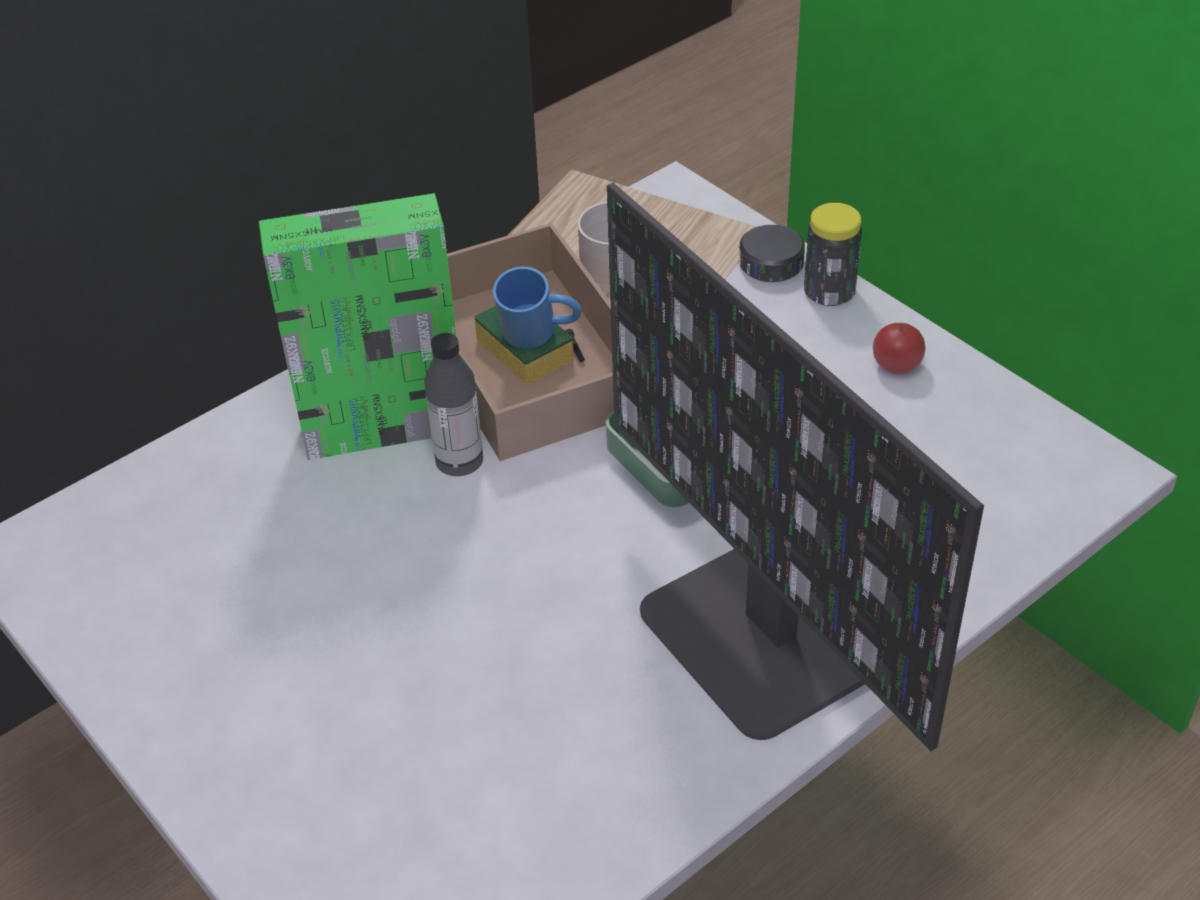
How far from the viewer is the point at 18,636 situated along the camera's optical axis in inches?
69.60

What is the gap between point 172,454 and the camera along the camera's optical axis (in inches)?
77.09

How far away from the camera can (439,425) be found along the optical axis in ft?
6.121

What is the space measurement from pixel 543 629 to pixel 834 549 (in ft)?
1.262

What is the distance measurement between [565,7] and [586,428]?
6.267 feet

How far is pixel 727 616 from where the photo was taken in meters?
1.746

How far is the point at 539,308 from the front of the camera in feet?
6.377

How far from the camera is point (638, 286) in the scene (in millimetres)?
1621

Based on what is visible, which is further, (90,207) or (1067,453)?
(90,207)

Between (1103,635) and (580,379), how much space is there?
100.3cm

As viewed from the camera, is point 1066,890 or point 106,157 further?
point 1066,890

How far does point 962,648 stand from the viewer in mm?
1726

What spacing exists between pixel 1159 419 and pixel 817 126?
25.98 inches

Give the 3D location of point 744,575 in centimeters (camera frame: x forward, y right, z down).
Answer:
(178.5, 15.5, 13.5)

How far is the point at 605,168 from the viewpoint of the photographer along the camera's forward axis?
11.735 ft

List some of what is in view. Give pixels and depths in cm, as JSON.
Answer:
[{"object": "box", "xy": [360, 318], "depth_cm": 181.7}, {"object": "bottle", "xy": [453, 409], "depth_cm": 184.4}]

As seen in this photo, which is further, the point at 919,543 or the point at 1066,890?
the point at 1066,890

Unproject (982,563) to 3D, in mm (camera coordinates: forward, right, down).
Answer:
(1801, 414, 123)
